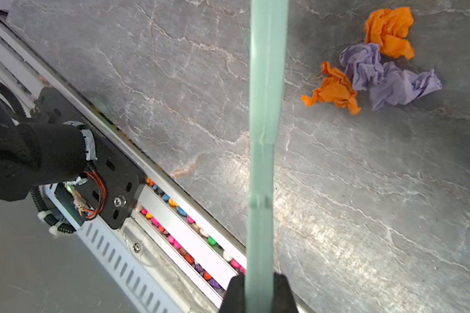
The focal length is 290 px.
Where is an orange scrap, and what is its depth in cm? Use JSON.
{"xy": [390, 22], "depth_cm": 21.4}
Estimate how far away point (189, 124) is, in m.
0.297
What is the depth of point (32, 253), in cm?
38.8
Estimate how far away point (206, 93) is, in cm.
29.0
